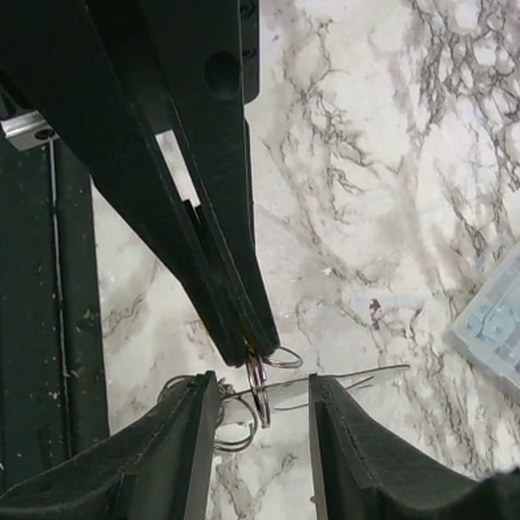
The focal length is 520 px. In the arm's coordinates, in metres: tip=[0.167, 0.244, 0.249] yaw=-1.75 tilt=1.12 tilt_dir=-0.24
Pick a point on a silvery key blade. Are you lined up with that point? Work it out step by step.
Silvery key blade: at (290, 394)
Spot straight below the gripper: (236, 427)
Offset right in the image ≈ 0.039 m
Offset up in the image ≈ 0.024 m
Image right, in the arm's axes = (cos(yaw), sin(yaw)) = (cos(-1.75), sin(-1.75)) = (-0.178, -0.984)
Image up, in the arm's axes = (-sin(yaw), cos(yaw)) = (0.984, -0.178)
Move = offset right × image right + offset up × image up = 0.039 × (-0.178, -0.984) + 0.024 × (0.984, -0.178) = (0.017, -0.043) m
Target = tip + move = (0.167, 0.244) + (0.017, -0.043) = (0.184, 0.201) m
Length of the move = √(0.017² + (-0.043)²) = 0.046 m
Lined up (within 0.02 m)? 0.046 ≥ 0.02, so no
